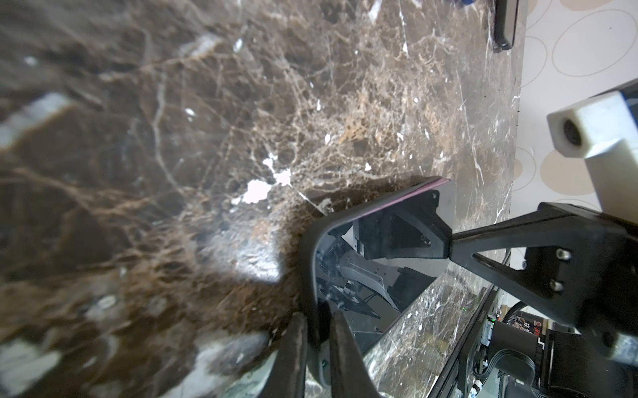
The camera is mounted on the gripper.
depth order the spot at pixel 376,372 vs the spot at pixel 180,206 - farther: The spot at pixel 376,372.
the spot at pixel 179,138 or the spot at pixel 552,67 farther away: The spot at pixel 552,67.
measured depth of the spot at pixel 161,325: 6.3 cm.
the spot at pixel 272,106 camera distance: 8.1 cm.
the spot at pixel 179,138 to the spot at pixel 180,206 dist: 1.8 cm.
range to the spot at pixel 187,96: 6.3 cm.
